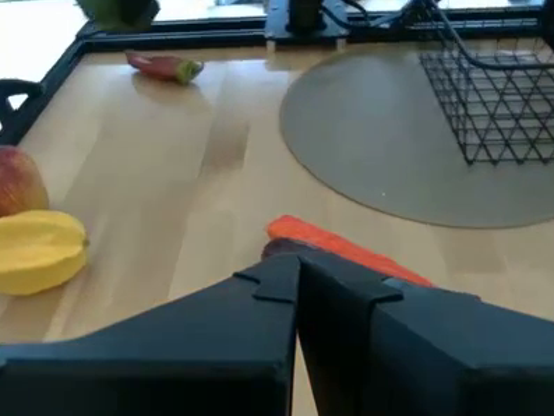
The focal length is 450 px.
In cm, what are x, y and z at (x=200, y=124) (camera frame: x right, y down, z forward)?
(-10.0, -10.7, 57.8)

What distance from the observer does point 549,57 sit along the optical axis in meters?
0.652

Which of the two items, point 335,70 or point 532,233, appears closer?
point 532,233

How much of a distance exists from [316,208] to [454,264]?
0.137 meters

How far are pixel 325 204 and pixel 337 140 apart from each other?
110mm

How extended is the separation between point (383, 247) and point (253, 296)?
36.2cm

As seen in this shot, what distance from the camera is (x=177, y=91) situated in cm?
64.7

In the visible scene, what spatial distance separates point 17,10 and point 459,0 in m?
3.332

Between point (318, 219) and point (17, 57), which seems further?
point (17, 57)

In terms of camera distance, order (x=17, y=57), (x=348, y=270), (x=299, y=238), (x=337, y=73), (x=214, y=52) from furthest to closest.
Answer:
1. (x=17, y=57)
2. (x=214, y=52)
3. (x=337, y=73)
4. (x=299, y=238)
5. (x=348, y=270)

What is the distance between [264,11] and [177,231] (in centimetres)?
51.4

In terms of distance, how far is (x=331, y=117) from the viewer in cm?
57.3

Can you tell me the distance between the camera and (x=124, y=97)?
640 millimetres

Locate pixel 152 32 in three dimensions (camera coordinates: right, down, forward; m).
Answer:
(-0.220, -0.309, 0.778)

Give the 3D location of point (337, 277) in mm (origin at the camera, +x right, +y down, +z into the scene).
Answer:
(10, 12, 78)

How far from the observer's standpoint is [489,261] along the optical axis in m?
0.398

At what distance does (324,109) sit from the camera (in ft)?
1.930

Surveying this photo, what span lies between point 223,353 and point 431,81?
0.647 metres

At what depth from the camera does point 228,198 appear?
47.2 centimetres

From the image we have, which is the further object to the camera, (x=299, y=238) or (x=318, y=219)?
(x=318, y=219)

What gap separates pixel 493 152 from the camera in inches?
20.00

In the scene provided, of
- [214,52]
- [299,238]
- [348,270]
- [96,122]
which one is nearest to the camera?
[348,270]

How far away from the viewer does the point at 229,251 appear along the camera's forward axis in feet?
1.374
